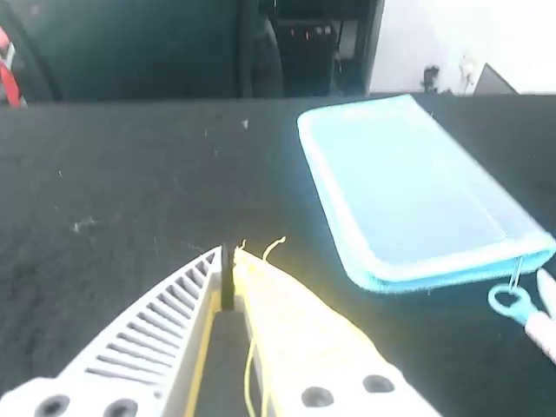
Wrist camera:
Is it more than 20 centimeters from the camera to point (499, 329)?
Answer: Yep
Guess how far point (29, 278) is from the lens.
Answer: 29.6 centimeters
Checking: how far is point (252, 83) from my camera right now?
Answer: 67.5 centimeters
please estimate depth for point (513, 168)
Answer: 37.5 centimeters
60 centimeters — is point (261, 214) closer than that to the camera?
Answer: Yep
